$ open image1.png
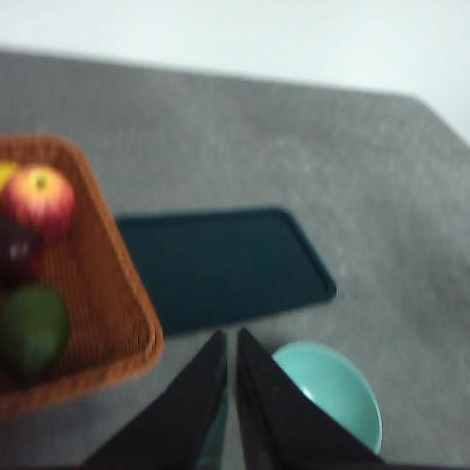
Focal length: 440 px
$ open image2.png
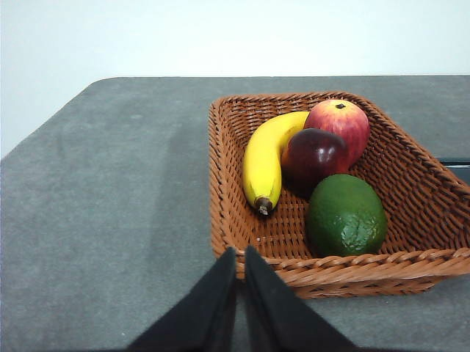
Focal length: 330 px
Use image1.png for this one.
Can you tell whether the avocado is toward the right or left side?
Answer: Left
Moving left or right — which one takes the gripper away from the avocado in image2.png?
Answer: Left
